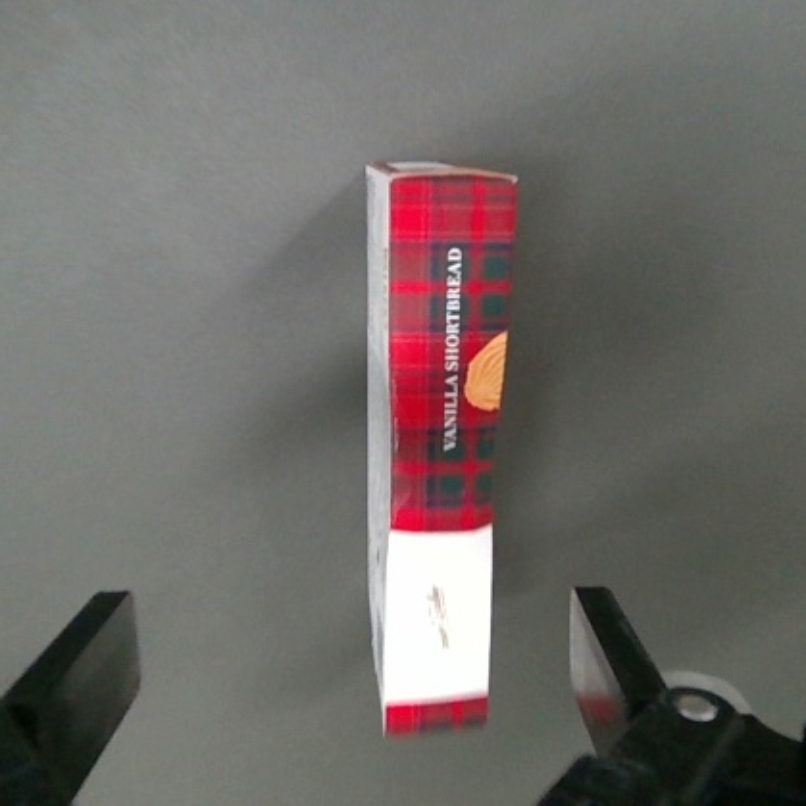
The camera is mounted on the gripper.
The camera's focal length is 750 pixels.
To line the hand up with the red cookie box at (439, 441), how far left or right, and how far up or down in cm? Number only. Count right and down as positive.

(+2.5, -0.7)

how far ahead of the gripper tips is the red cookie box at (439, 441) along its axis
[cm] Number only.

9.4

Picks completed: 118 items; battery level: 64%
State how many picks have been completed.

118 items have been picked so far.

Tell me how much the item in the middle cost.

Can't tell from the photo.

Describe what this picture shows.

A red tartan and white box of vanilla shortbread sits on a plain grey surface, with dark gripper jaws at the lower left and right.

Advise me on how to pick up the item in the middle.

Grip it gently across its narrow sides so the packaging and its contents don't get crushed.

